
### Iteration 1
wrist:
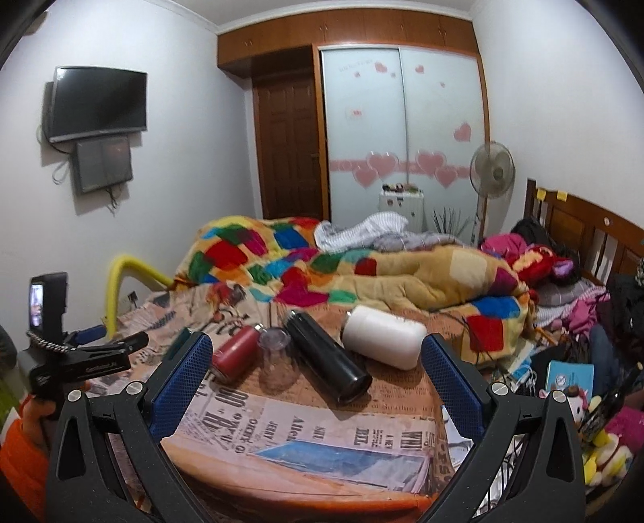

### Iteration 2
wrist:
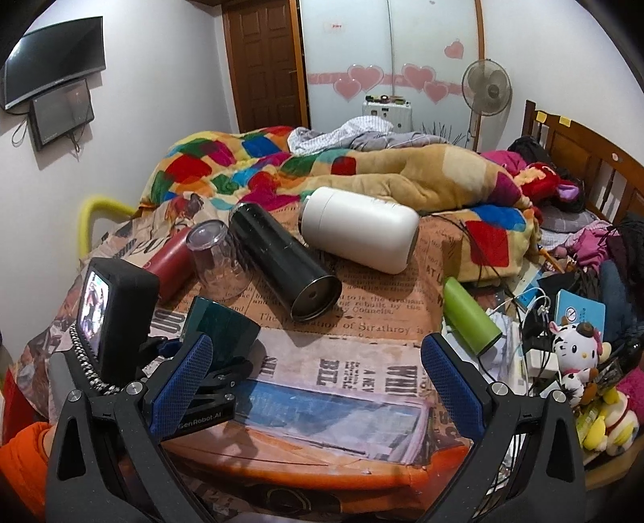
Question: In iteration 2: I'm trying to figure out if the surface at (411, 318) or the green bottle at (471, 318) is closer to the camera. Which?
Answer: Pretty sure it's the surface at (411, 318).


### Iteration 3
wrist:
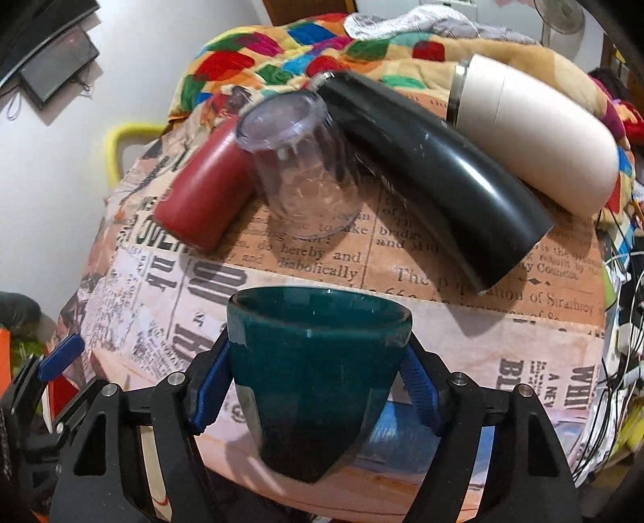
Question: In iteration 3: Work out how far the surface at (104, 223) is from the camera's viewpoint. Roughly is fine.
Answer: It's about 393 millimeters away.

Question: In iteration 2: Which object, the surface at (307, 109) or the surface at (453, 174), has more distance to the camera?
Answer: The farther one is the surface at (307, 109).

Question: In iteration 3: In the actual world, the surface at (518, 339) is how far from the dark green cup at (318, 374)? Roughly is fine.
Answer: Close to 130 millimeters.

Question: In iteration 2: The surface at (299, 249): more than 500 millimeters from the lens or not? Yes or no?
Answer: no

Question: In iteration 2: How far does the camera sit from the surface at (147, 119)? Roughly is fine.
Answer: The surface at (147, 119) sits about 1253 millimeters away.

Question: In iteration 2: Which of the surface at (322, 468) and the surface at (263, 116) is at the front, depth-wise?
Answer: the surface at (322, 468)

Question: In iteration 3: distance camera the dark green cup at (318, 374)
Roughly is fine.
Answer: That's 67 millimeters.

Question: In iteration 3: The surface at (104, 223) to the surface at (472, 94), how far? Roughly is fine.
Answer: My estimate is 629 millimeters.

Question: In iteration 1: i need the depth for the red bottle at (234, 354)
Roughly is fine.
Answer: 383 millimeters, roughly.

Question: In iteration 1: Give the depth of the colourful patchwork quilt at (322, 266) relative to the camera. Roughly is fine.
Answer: The colourful patchwork quilt at (322, 266) sits about 931 millimeters away.

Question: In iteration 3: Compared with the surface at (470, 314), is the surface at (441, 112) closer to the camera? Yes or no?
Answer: no

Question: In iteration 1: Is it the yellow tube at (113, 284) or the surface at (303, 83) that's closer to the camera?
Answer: Should be the yellow tube at (113, 284).

